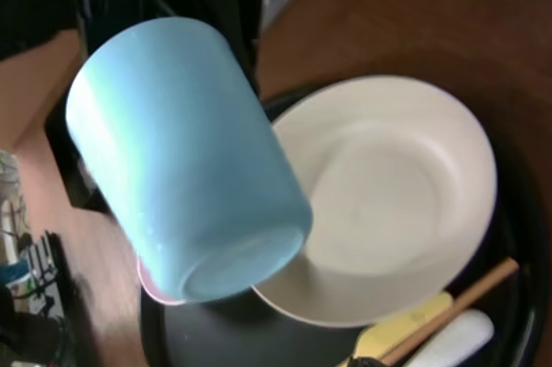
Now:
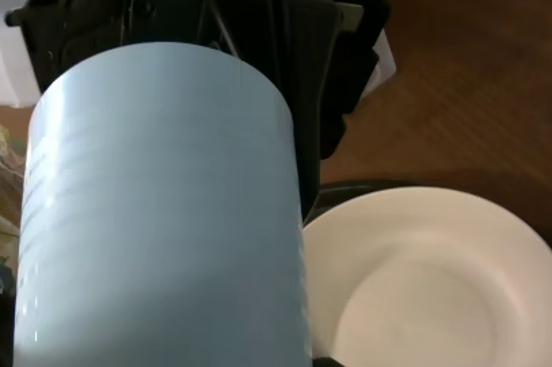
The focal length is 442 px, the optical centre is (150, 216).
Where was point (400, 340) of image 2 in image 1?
[360, 223]
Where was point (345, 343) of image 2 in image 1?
[315, 236]
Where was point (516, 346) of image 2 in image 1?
[454, 201]
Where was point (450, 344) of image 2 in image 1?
[402, 215]
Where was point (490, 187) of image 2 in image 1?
[410, 66]
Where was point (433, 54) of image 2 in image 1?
out of view
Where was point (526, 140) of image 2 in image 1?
[433, 14]
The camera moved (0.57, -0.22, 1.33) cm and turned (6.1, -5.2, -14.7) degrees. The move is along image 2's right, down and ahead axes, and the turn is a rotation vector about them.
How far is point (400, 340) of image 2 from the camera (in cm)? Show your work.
Match in image 1: (360, 223)
Lens distortion: small
With the camera's turn undone = (360, 223) rotated by (-6.1, 5.2, 14.7) degrees = (399, 333)
Disparity in y = 333 − 340 = -7 px, too small to triangulate
Depth ≈ 33.6 cm
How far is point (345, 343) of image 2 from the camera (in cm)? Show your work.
Match in image 1: (315, 236)
Lens distortion: small
With the camera's turn undone = (315, 236) rotated by (-6.1, 5.2, 14.7) degrees = (348, 334)
Disparity in y = 334 − 343 = -9 px, too small to triangulate
Depth ≈ 36.2 cm
